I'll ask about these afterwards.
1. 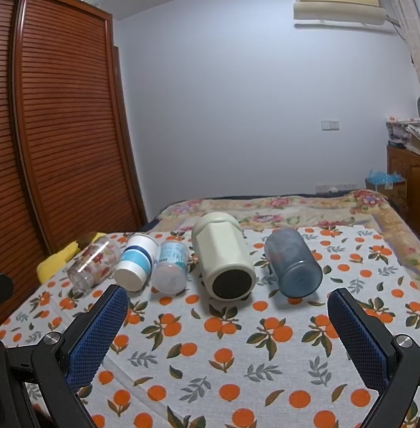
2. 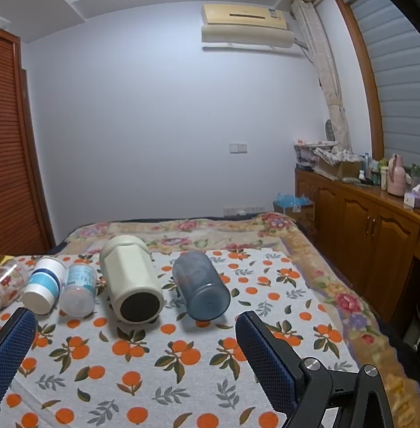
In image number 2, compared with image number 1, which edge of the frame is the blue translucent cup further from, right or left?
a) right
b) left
a
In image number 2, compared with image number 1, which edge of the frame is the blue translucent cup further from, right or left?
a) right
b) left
a
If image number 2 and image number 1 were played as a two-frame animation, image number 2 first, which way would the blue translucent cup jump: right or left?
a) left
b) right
b
